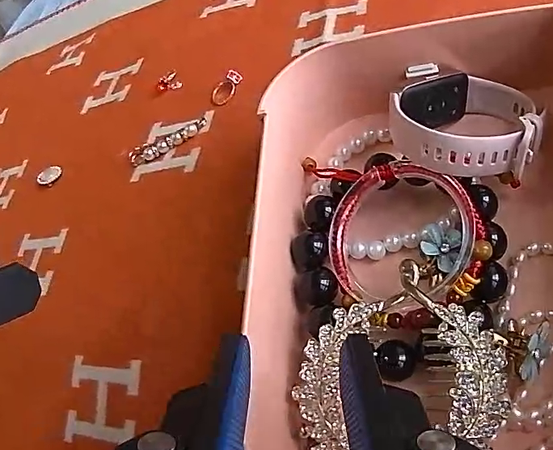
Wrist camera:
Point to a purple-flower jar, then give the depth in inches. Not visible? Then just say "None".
None
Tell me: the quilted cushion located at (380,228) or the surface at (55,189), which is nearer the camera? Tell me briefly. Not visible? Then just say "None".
None
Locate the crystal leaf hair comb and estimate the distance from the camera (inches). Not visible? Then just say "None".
(469,370), 5.7 inches
